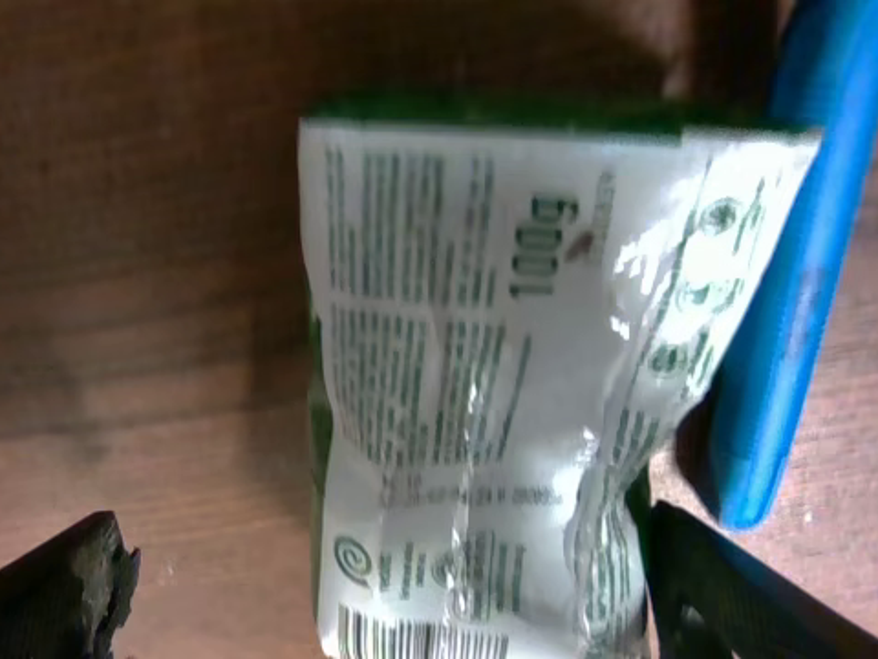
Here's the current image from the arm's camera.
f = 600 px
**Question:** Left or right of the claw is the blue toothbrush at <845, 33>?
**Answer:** Right

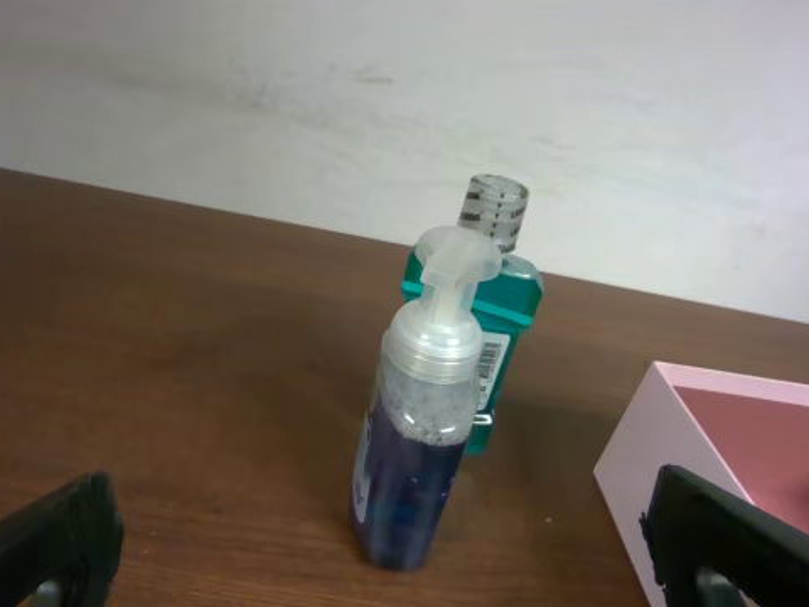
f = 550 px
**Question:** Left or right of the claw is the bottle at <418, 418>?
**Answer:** Right

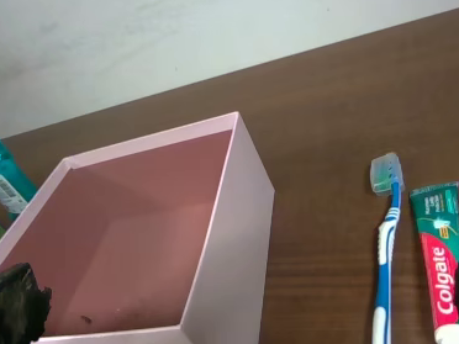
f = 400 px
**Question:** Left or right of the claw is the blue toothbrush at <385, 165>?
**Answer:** Right

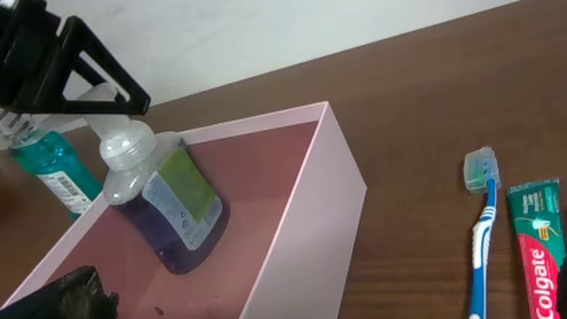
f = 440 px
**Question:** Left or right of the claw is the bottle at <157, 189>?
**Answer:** Left

